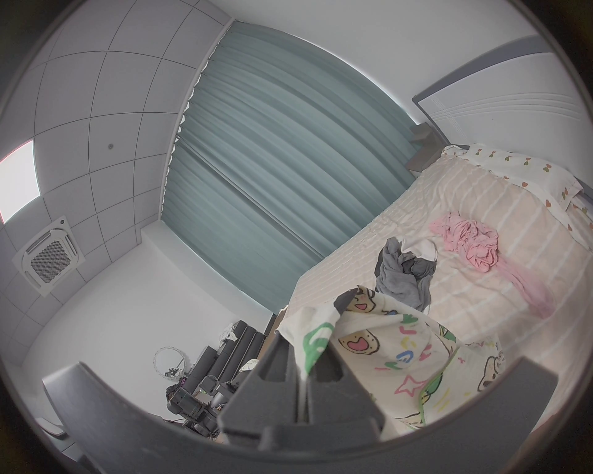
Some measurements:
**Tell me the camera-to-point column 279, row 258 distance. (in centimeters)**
About 210 cm

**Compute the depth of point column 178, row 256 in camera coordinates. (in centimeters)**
About 240 cm

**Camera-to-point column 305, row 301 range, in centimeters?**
About 130 cm

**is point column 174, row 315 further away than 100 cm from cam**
Yep

